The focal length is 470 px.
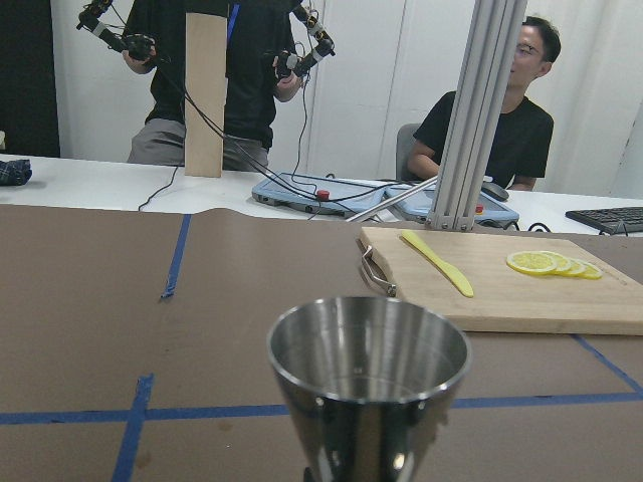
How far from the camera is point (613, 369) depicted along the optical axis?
0.422 meters

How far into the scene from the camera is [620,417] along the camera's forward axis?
0.361 m

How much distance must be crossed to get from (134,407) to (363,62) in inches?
95.78

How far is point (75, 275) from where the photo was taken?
0.470m

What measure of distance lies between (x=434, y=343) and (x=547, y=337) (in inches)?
15.30

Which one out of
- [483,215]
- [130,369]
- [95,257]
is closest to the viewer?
[130,369]

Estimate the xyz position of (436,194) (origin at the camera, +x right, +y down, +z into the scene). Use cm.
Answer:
(17.4, -7.5, 71.2)

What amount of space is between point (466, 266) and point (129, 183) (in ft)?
2.843

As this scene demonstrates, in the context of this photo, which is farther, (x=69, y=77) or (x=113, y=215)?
(x=69, y=77)

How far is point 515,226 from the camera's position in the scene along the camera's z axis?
1117 mm

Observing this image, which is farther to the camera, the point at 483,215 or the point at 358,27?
the point at 358,27

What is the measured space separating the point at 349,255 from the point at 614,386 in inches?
12.29

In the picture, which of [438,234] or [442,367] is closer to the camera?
[442,367]

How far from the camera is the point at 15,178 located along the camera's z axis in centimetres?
99.3

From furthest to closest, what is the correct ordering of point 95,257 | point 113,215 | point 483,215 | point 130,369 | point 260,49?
point 260,49 > point 483,215 > point 113,215 > point 95,257 > point 130,369

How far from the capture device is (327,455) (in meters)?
0.122

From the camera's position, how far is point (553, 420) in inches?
13.76

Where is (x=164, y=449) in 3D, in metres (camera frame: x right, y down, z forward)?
(-0.096, 0.125, 0.284)

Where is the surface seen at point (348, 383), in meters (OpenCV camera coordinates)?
(0.008, 0.043, 0.142)

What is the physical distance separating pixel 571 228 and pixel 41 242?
1175mm

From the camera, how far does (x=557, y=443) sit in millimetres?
327

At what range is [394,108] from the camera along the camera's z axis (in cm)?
259.7

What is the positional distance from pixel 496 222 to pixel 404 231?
1.875 feet
